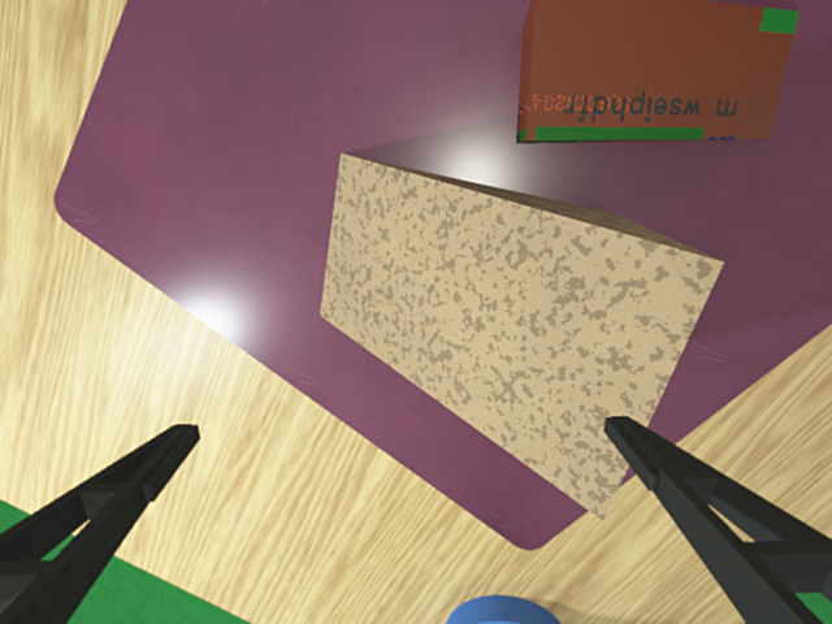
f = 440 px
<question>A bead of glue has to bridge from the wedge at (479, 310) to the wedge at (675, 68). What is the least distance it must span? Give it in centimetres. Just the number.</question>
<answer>2.1</answer>
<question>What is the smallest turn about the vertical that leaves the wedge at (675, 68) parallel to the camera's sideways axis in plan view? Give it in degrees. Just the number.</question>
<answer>1</answer>
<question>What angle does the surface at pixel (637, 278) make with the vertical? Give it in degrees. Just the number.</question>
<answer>52</answer>
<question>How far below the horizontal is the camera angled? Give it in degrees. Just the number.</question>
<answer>69</answer>
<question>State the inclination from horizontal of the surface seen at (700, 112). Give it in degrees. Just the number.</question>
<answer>25</answer>
